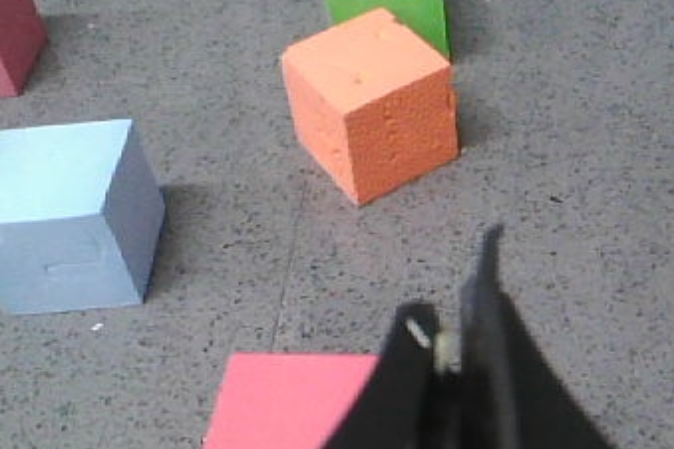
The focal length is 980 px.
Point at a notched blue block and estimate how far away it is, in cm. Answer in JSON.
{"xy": [58, 223], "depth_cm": 40.2}
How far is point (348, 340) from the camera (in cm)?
41.4
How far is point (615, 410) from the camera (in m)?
0.381
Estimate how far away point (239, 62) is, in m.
0.570
